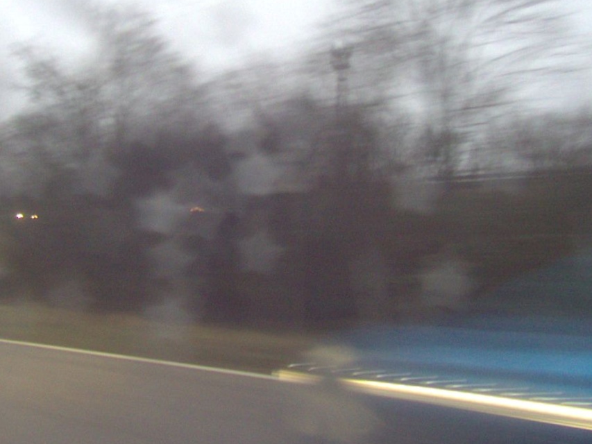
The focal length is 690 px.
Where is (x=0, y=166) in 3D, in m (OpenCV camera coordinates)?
(-8.83, -1.62, 19.79)

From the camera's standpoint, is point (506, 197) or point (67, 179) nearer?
point (506, 197)

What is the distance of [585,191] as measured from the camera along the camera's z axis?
12847 mm

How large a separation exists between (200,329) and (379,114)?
7.07 meters

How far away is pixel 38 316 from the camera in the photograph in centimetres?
1338

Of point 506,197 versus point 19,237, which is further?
point 19,237

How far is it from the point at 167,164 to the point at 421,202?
6175 millimetres

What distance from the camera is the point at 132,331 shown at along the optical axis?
11399mm

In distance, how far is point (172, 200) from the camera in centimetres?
1599

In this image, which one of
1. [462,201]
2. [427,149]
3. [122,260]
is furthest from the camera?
[122,260]

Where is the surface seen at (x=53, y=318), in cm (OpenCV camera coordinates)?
(-491, 190, 1354)

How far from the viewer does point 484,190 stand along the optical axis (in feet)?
43.3

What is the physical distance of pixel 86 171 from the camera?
55.8ft

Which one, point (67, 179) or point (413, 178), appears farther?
point (67, 179)

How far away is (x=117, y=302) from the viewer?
1584 centimetres

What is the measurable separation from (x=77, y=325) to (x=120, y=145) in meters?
6.54

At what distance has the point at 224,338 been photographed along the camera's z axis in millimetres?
11149

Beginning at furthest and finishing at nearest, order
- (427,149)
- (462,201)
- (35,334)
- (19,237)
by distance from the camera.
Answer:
(19,237) > (427,149) > (462,201) > (35,334)

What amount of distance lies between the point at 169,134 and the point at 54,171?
4.31m

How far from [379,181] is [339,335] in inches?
110

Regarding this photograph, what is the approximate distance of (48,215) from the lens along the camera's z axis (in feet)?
60.2

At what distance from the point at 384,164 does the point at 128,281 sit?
6657mm

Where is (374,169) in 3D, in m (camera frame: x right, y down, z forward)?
(1.37, -0.92, 12.75)
